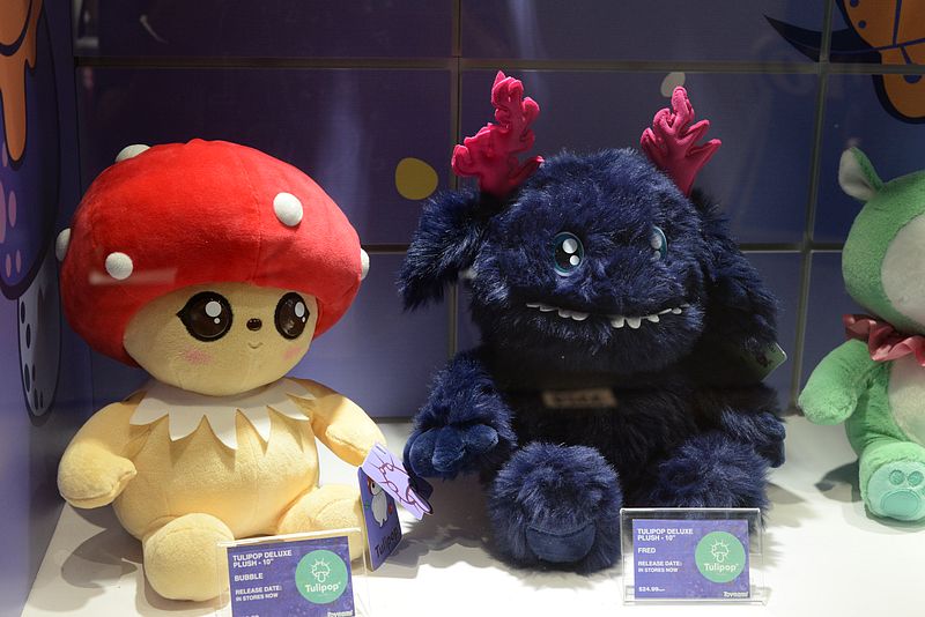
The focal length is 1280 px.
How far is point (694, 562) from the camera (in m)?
0.74
